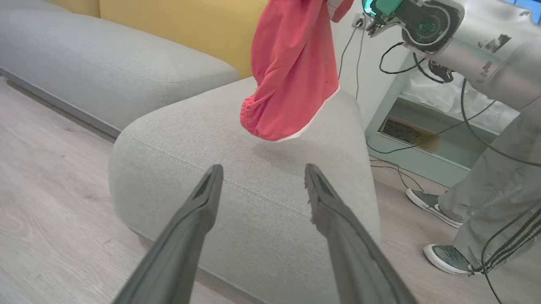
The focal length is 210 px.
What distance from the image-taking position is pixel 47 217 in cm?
52.8

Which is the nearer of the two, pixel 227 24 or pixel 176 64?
pixel 176 64

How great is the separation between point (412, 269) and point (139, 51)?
1.282m

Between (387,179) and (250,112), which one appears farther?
(387,179)

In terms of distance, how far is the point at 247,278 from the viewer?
388 millimetres

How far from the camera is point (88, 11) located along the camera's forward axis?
1.313 metres

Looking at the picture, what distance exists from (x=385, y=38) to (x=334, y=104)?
2.584ft

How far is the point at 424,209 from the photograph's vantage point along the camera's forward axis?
1.021 metres

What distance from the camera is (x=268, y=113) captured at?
321 millimetres

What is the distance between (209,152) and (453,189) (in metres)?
1.116

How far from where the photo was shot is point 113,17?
1.297 m

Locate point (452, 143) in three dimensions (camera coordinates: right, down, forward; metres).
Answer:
(1.164, -0.009, 1.275)

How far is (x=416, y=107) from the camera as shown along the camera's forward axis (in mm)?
1278

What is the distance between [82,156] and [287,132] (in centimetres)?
82.3

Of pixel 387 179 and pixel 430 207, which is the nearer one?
pixel 430 207

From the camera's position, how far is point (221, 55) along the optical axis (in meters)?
1.130

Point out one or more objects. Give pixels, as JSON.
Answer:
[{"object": "garment", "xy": [291, 71]}]

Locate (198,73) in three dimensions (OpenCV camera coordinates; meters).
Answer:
(-0.271, -0.277, 0.800)
